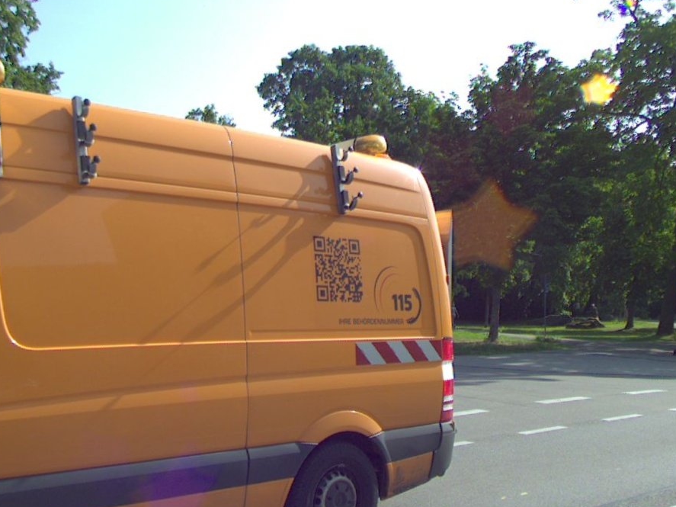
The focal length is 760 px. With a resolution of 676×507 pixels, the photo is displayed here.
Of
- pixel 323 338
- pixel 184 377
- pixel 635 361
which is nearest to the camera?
pixel 184 377

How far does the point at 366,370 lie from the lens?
4855 millimetres

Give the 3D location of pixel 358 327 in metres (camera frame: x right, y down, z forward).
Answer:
(0.13, 0.46, 4.88)

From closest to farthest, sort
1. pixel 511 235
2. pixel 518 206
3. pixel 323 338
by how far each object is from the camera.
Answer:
pixel 323 338, pixel 518 206, pixel 511 235

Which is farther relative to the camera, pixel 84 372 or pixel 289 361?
pixel 289 361

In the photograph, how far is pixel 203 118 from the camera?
14.5ft

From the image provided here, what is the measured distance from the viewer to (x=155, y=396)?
381cm

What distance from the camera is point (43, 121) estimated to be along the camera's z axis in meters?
3.70

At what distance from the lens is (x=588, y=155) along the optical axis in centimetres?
3163

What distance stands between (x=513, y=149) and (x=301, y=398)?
87.0 ft

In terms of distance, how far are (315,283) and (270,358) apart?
583 mm

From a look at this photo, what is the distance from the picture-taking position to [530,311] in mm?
78135

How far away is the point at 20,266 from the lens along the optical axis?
136 inches

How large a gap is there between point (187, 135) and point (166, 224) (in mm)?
536

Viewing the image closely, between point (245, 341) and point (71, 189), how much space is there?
124 cm

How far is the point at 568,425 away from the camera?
33.0 feet

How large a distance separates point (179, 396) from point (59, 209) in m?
1.11

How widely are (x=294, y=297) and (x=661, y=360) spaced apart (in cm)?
2211

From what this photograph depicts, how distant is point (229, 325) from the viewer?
4221 millimetres

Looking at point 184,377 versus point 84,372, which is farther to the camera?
point 184,377

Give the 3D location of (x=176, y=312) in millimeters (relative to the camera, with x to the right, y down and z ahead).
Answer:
(-872, 302, 3994)

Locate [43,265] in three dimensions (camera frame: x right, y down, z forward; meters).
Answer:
(-1.42, 0.05, 3.55)

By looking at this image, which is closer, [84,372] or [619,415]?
[84,372]
